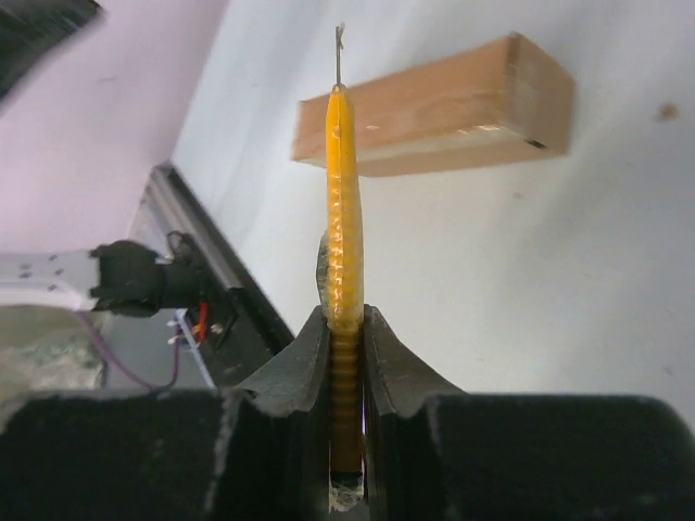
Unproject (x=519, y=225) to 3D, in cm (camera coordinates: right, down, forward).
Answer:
(12.1, -2.8, 30.8)

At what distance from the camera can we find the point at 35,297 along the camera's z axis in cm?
45.0

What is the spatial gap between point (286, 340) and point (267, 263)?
3.88 inches

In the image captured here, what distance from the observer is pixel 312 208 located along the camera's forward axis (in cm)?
46.9

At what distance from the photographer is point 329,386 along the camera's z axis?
11.0cm

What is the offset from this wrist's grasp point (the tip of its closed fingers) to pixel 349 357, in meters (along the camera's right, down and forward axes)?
(0.000, 0.009, -0.033)

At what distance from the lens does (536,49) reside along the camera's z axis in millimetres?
240

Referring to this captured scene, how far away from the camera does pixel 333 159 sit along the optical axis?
0.122m

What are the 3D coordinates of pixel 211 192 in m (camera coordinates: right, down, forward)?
(-0.211, -0.106, 0.633)

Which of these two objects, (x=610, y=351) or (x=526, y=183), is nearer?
(x=610, y=351)

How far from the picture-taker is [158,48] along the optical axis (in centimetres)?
67.4

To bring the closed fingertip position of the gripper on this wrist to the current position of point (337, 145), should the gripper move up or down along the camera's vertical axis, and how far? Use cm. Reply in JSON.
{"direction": "up", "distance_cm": 5.0}

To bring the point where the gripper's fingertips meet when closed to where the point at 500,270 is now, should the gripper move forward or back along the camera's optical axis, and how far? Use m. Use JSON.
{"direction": "forward", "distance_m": 0.165}

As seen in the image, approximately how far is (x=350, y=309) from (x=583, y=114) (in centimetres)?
25.2

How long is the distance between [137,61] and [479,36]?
570mm

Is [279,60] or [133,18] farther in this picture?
[133,18]

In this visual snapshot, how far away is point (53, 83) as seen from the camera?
24.70 inches

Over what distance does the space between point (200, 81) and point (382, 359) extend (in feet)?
2.381

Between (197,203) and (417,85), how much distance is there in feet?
1.612

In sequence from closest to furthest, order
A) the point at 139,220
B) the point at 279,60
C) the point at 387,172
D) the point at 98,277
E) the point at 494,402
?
the point at 494,402 < the point at 387,172 < the point at 98,277 < the point at 279,60 < the point at 139,220

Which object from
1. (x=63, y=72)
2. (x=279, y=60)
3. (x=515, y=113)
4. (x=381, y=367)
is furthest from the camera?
(x=63, y=72)

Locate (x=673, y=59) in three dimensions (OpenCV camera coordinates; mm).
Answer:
(192, -122, 251)

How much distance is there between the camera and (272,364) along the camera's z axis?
9.1 centimetres

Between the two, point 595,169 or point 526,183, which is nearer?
point 595,169

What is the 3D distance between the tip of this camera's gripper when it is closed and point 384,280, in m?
0.242

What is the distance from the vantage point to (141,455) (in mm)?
31
